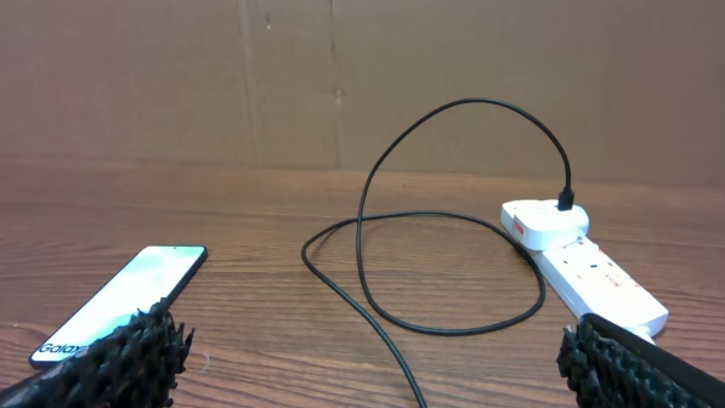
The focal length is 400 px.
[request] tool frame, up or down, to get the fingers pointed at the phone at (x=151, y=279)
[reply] down
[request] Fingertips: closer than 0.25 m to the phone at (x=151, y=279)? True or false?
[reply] false
